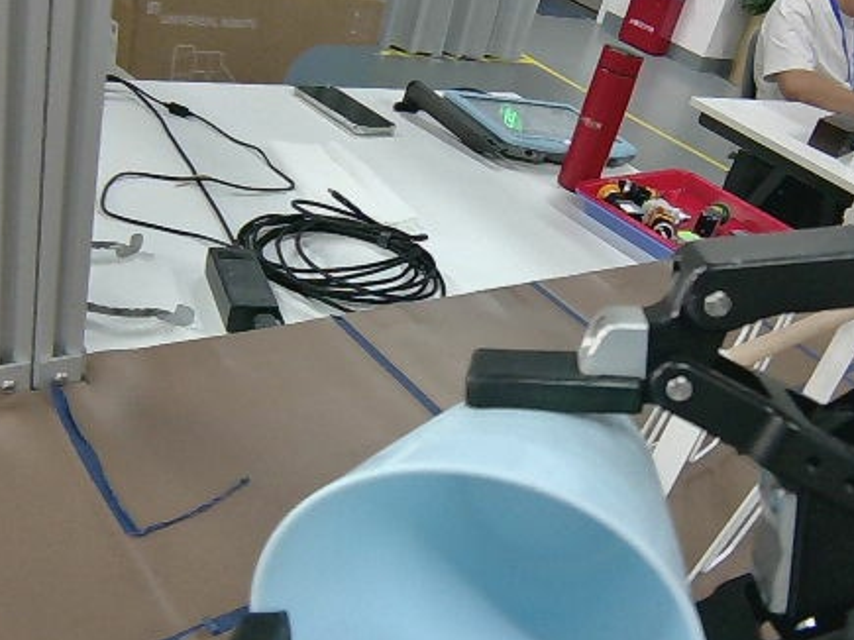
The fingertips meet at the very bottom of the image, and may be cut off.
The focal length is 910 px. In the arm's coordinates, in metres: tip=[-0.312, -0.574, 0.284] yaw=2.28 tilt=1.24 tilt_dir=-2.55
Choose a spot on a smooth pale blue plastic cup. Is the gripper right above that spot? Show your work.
Smooth pale blue plastic cup: pixel (483, 593)
Where the gripper would land: (578, 628)
Gap right in the image ≈ -0.008 m
Gap up in the image ≈ 0.040 m
Image right, in the arm's axes = (cos(yaw), sin(yaw)) = (cos(2.28), sin(2.28)) = (-0.651, 0.759)
Image up, in the arm's axes = (-sin(yaw), cos(yaw)) = (-0.759, -0.651)
Move = gap right × image right + gap up × image up = -0.008 × (-0.651, 0.759) + 0.040 × (-0.759, -0.651) = (-0.025, -0.032) m
New position = tip + move = (-0.312, -0.574) + (-0.025, -0.032) = (-0.337, -0.606) m
Distance to move = √((-0.025)² + (-0.032)²) = 0.041 m
Lined up (within 0.02 m)? 0.041 ≥ 0.02, so no
